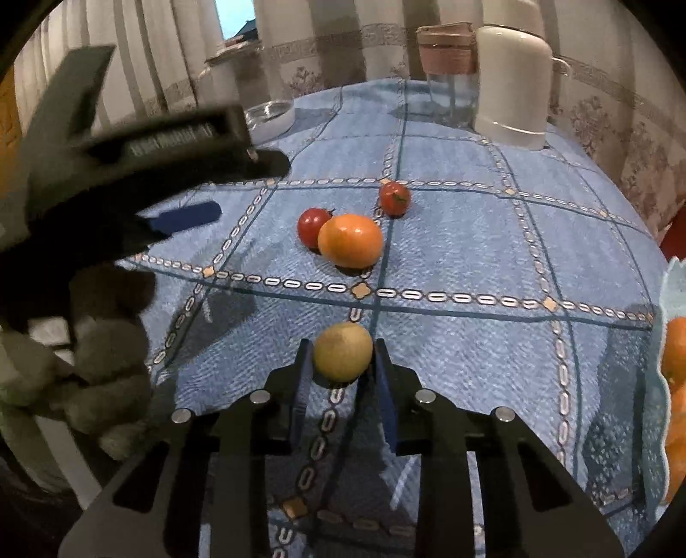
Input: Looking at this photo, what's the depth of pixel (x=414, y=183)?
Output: I'd estimate 232mm.
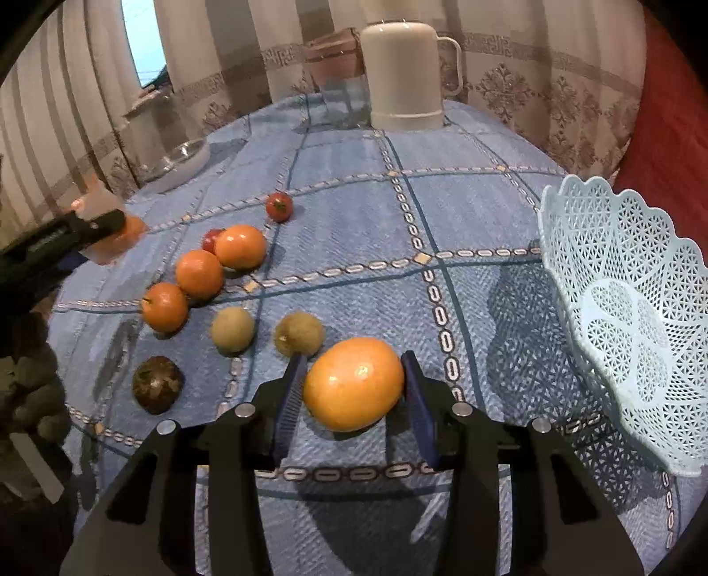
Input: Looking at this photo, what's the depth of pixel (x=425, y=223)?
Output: I'd estimate 207mm.
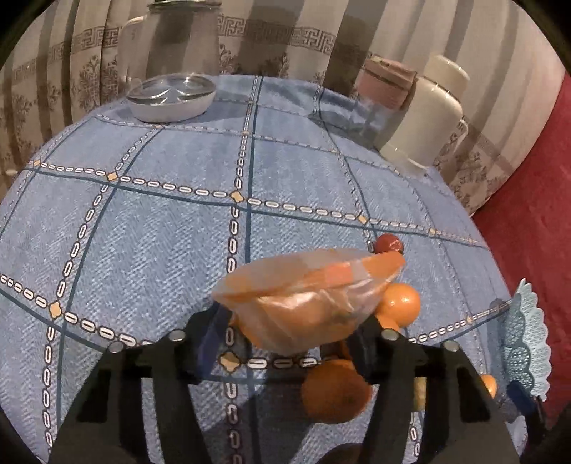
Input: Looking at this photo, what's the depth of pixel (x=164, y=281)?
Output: I'd estimate 125mm.
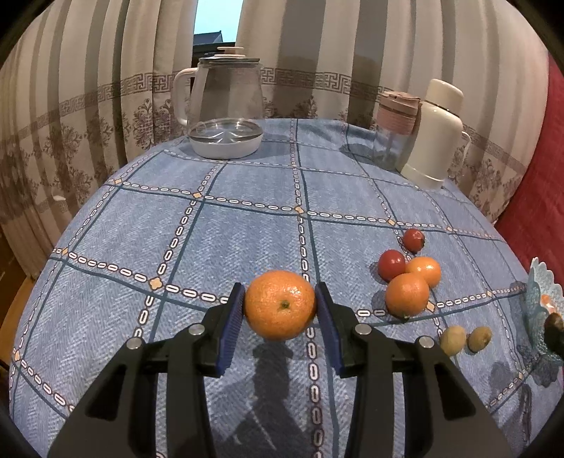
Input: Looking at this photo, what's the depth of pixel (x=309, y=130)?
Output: I'd estimate 470mm.
